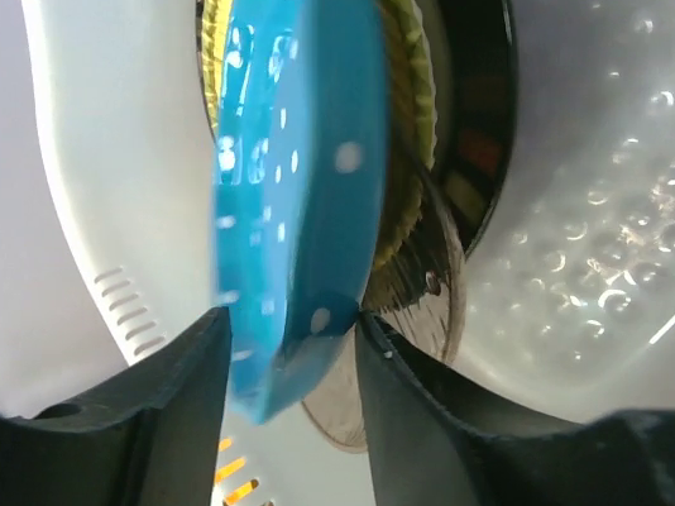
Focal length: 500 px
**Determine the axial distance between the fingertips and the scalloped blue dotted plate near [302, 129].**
0.4 in

